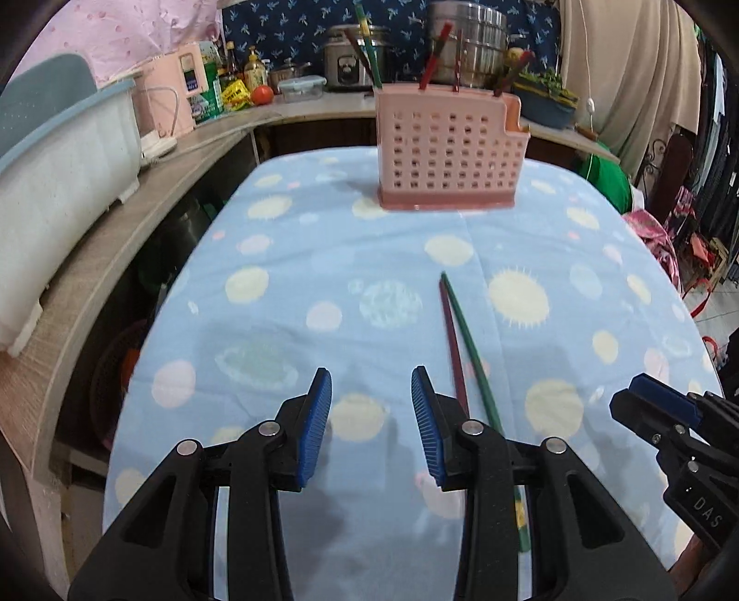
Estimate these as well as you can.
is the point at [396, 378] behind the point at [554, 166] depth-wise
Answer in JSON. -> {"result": false}
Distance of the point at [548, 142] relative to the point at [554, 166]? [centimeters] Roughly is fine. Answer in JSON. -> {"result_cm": 34}
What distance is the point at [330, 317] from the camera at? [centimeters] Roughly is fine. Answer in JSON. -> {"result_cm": 23}
